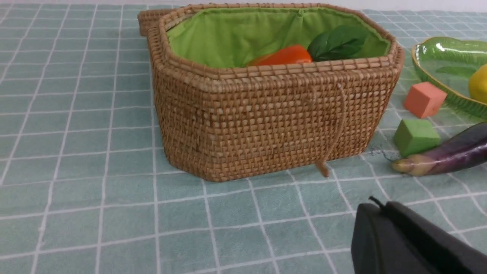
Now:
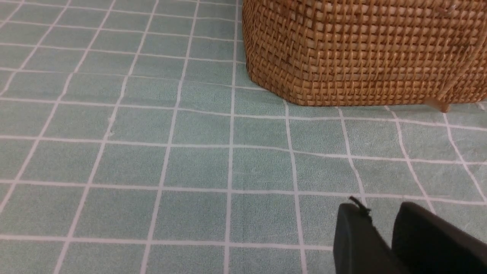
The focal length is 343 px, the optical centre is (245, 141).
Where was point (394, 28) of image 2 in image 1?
[276, 117]
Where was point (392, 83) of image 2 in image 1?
[286, 153]
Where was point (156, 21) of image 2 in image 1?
[75, 118]
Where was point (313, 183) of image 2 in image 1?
[232, 256]
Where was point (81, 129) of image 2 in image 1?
[12, 245]
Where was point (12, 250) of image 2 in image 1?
out of view
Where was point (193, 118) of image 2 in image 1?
[119, 213]
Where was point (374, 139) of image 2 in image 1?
[279, 204]
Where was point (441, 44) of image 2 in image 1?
[316, 121]
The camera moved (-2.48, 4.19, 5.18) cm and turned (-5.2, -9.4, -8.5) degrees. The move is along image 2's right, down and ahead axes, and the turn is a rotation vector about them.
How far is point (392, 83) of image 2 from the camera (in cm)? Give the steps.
In image 1: (286, 153)
Lens distortion: small
With the camera's turn undone = (286, 153) rotated by (5.2, 9.4, 8.5) degrees = (345, 132)
Parallax in y = 132 - 83 = 49 px
Pixels from centre = 132 - 141 = -9 px
Depth = (focal length · move down - pixels from centre · move ahead) / parallax = (343 · 4.19 - (-9) · 5.18) / 49 = (1437.17 - (-46.62)) / 49 = 1483.79 / 49 = 30.3 cm
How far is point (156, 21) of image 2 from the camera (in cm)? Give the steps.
In image 1: (75, 118)
Lens distortion: small
With the camera's turn undone = (75, 118) rotated by (5.2, 9.4, 8.5) degrees = (146, 69)
Parallax in y = 69 - 21 = 48 px
Pixels from centre = 69 - 141 = -72 px
Depth = (focal length · move down - pixels from centre · move ahead) / parallax = (343 · 4.19 - (-72) · 5.18) / 48 = (1437.17 - (-372.96)) / 48 = 1810.13 / 48 = 37.7 cm
